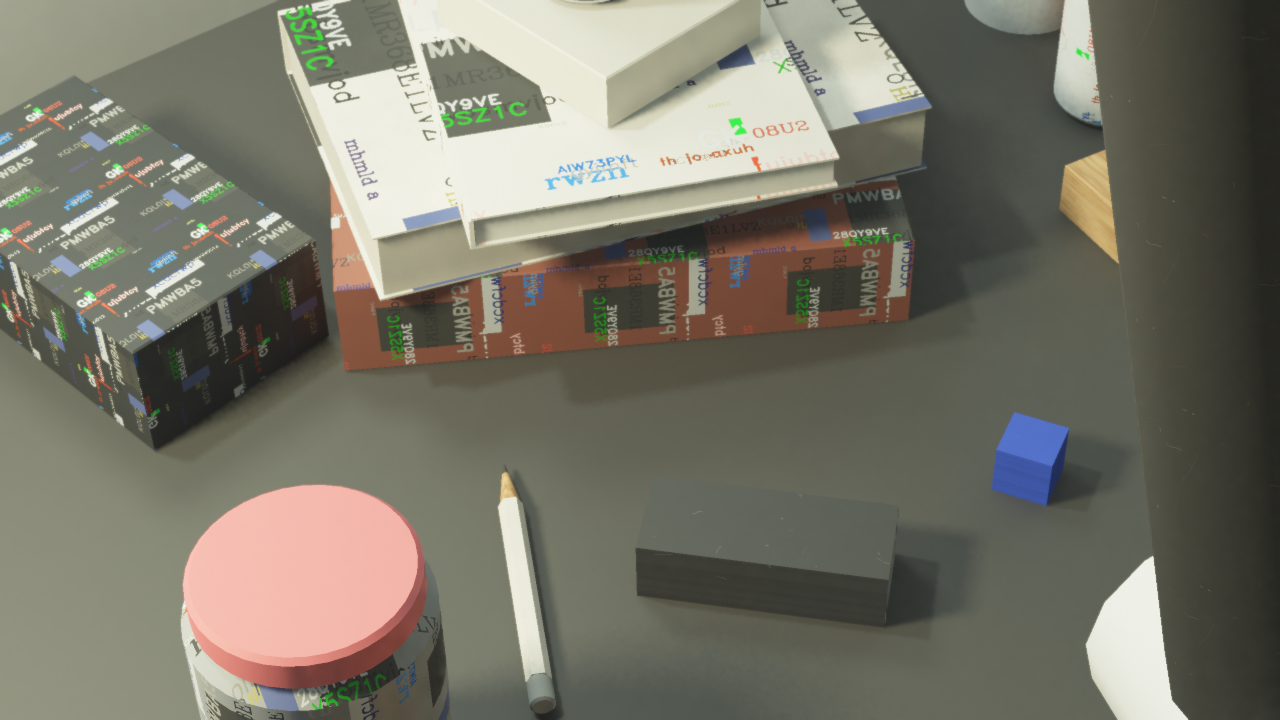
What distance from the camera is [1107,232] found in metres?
1.067

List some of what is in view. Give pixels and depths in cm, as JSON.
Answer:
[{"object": "box", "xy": [143, 266], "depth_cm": 99.2}, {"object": "jar", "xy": [314, 612], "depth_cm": 76.0}]

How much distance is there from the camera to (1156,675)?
2.480 feet

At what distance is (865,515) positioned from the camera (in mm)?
923

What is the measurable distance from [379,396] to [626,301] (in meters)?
0.113

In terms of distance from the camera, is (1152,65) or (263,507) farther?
(263,507)

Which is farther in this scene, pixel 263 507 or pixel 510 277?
pixel 510 277

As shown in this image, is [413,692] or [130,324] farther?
[130,324]

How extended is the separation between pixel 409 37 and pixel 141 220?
0.146m

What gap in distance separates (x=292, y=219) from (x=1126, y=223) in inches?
23.12

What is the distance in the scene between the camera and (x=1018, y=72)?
117.3 centimetres

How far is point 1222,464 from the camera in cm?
62.5

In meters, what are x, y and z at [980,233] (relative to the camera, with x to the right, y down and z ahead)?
(0.155, -0.058, 1.086)

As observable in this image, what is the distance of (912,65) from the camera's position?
117.9 centimetres

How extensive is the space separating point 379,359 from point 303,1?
281 millimetres

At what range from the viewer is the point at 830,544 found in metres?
0.913

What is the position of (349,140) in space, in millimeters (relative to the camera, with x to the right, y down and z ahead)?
(-123, -93, 1011)

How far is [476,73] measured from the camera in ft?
3.340
